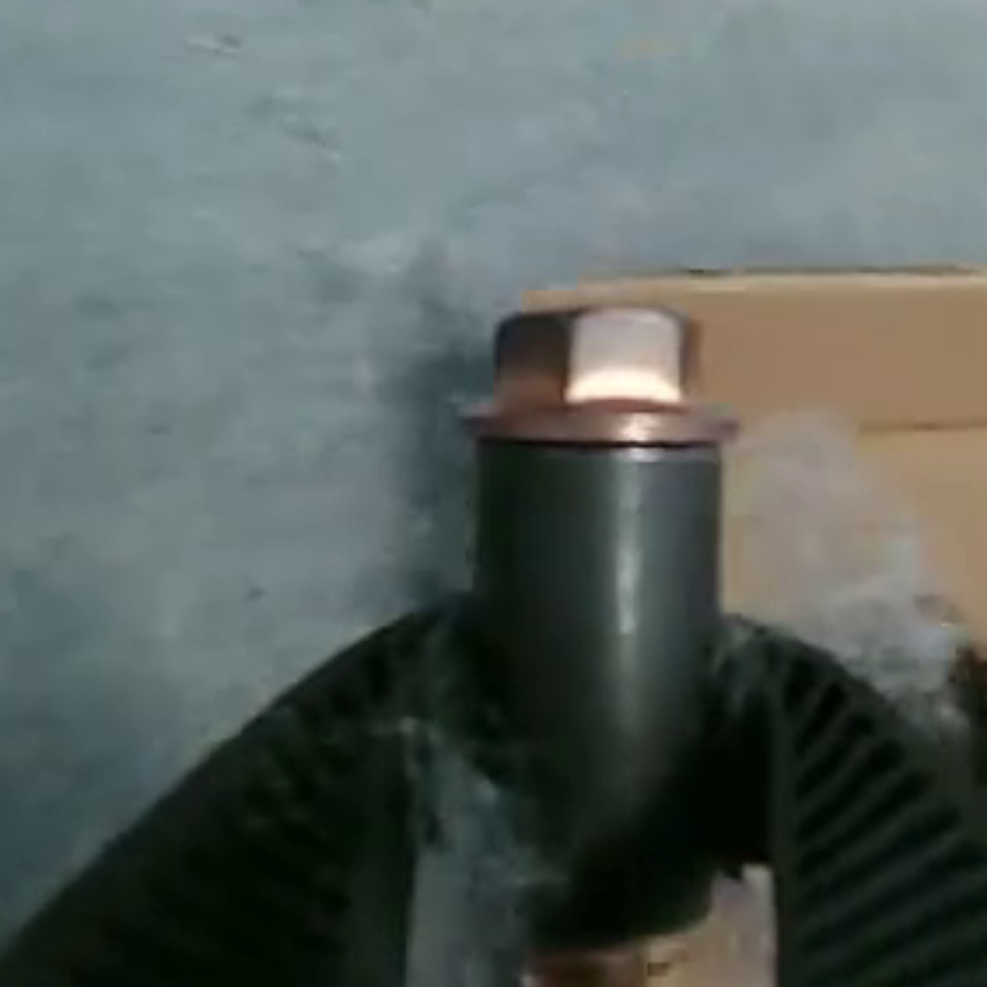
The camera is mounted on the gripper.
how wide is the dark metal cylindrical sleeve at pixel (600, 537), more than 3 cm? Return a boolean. False
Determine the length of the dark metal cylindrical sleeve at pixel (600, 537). Approximately 3.5 cm.
